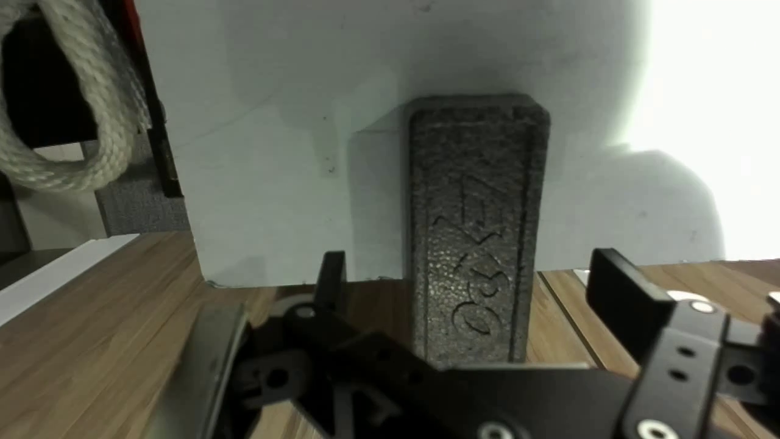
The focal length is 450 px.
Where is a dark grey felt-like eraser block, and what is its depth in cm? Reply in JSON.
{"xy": [475, 135], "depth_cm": 15.2}
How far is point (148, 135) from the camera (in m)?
0.205
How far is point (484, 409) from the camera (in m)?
0.074
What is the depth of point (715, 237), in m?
0.194
